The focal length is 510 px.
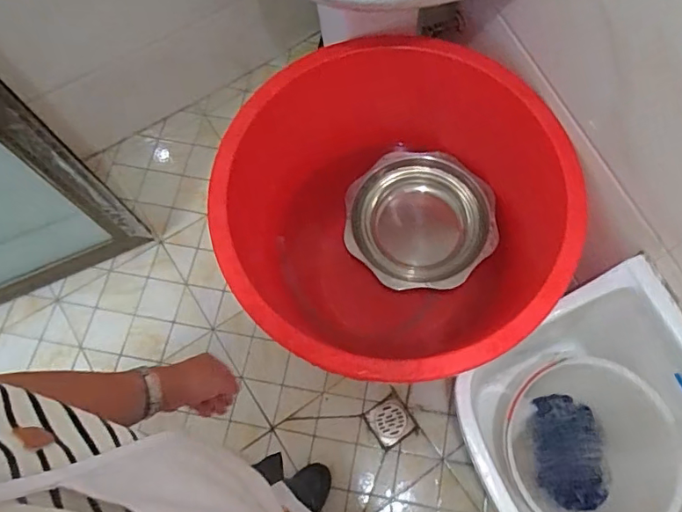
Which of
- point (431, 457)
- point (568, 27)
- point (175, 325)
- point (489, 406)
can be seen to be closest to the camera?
point (568, 27)

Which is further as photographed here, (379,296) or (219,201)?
(379,296)

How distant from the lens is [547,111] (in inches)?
40.68

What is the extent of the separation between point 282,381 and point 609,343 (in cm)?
76.1

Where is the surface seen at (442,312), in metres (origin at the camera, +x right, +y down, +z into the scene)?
(0.258, 0.144, 1.284)

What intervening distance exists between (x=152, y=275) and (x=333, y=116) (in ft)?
2.169

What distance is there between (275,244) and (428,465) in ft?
2.107

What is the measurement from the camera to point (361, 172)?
4.098 feet

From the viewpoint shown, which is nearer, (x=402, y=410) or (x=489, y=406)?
(x=489, y=406)

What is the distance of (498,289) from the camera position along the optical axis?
1.257 metres

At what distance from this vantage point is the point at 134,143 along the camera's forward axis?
1.652 m

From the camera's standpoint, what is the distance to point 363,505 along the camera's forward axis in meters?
1.192

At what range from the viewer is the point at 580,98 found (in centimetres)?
96.3

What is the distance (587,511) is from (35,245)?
4.464 ft

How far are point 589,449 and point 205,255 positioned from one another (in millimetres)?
1052

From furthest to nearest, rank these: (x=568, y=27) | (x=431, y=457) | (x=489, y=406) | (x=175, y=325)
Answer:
1. (x=175, y=325)
2. (x=431, y=457)
3. (x=489, y=406)
4. (x=568, y=27)

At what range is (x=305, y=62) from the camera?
1.061 meters

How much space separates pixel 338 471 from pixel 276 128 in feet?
2.681

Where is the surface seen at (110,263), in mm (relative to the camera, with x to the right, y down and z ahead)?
(-619, 20, 1428)

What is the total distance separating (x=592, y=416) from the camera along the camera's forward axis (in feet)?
3.208

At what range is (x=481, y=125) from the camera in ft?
3.877

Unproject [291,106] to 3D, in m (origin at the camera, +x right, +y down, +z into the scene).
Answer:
(-0.109, -0.334, 1.154)

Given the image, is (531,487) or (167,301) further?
(167,301)
